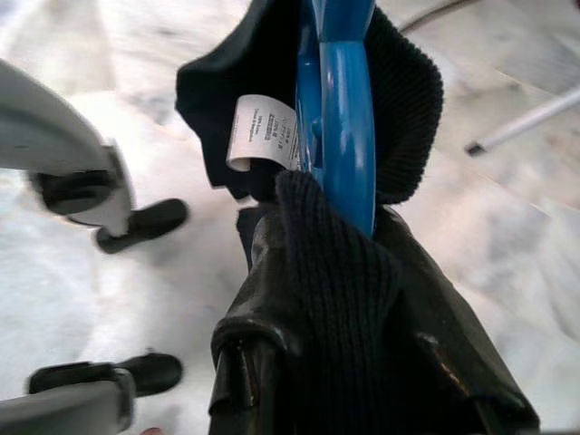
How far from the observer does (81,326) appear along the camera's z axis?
685 millimetres

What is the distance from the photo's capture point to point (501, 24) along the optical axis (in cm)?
100.2

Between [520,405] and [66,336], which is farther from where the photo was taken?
[66,336]

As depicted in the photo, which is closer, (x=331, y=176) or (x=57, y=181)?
(x=331, y=176)

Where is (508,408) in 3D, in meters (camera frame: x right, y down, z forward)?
(0.038, 0.034, 0.063)

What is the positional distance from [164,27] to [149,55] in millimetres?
94

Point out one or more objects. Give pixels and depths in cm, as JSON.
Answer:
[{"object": "white label", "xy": [262, 136], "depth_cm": 12.9}]

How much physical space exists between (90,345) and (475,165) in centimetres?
91.9

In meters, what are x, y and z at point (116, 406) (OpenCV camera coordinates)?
(-0.180, 0.202, 0.379)

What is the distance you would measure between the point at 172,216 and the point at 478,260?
67.5cm

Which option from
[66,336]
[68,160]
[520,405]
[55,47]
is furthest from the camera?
[55,47]

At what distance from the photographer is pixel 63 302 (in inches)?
27.38

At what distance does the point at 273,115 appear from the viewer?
0.13 meters

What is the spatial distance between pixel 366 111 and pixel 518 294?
3.009ft

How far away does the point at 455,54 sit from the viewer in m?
0.96

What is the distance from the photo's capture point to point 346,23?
0.06 metres

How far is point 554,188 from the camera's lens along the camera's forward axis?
2.901ft

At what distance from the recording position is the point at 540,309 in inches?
31.75
